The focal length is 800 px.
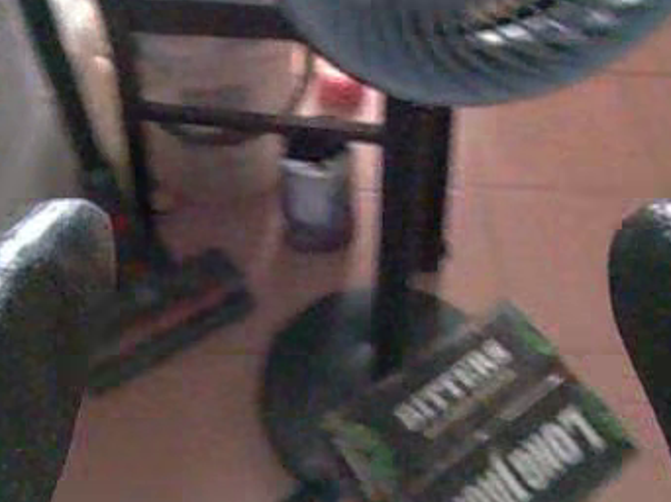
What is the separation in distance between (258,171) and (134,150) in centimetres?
16.8

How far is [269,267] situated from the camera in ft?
3.162

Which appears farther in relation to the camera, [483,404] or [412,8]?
[483,404]

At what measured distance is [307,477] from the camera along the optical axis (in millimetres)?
799

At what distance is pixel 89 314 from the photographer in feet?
0.312

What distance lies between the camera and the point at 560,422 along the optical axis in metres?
0.721

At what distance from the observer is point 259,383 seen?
0.852 meters

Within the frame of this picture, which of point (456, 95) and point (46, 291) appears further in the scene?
point (456, 95)

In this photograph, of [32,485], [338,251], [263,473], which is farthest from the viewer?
[338,251]

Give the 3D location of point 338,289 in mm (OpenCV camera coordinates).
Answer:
(3, 42, 925)

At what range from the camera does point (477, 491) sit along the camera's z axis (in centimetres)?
68.5

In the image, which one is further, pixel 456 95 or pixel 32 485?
pixel 456 95

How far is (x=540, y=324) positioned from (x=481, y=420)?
0.242 metres

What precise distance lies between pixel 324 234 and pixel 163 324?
0.706ft

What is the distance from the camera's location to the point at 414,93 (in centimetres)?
37.7

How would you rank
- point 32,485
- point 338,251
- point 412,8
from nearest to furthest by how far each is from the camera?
point 32,485 → point 412,8 → point 338,251

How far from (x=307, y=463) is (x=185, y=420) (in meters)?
0.142

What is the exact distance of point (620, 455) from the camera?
717 mm

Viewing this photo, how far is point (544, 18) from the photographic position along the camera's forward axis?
37.3cm

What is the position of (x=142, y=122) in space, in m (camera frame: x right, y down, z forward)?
(-0.212, -0.141, 0.867)

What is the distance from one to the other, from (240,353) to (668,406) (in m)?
0.822

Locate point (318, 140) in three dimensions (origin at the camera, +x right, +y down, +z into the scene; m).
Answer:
(-0.019, -0.123, 0.880)

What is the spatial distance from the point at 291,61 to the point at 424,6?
0.597m
